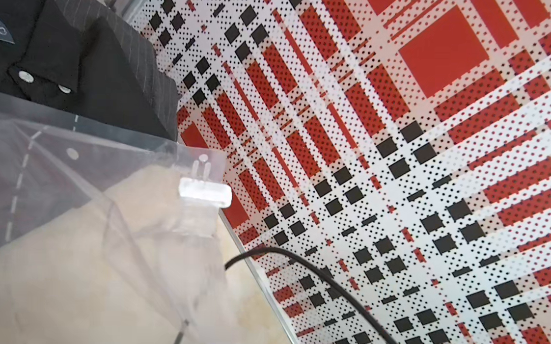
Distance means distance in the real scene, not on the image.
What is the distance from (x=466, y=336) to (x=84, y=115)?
533 mm

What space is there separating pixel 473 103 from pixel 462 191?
0.10 metres

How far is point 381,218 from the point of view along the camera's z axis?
1.540 ft

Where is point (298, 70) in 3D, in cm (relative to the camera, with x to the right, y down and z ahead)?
(3.1, -13.1, 48.7)

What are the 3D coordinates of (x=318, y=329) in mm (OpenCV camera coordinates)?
(70, 242, 527)

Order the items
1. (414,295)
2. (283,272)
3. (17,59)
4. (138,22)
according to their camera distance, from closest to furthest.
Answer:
1. (17,59)
2. (414,295)
3. (283,272)
4. (138,22)

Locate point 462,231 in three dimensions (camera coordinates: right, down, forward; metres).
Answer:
(0.236, 0.073, 0.435)

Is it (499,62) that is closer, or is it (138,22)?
(499,62)

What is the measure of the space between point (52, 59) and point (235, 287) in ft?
1.03

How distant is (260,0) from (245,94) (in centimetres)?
12.2

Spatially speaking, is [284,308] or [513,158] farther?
[284,308]

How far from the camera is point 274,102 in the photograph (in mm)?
505

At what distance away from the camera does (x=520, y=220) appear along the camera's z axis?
0.41 metres

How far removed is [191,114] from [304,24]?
222 mm

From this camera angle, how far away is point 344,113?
18.52 inches

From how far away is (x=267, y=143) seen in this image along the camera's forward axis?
1.698 feet

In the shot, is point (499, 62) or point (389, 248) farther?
point (389, 248)

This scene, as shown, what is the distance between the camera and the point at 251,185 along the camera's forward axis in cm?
53.8

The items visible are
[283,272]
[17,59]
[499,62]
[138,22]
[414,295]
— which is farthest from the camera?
[138,22]

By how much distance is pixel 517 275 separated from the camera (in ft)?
1.37

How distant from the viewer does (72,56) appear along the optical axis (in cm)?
34.8

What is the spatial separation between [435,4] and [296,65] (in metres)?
0.17

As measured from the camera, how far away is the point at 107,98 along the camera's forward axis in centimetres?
35.9
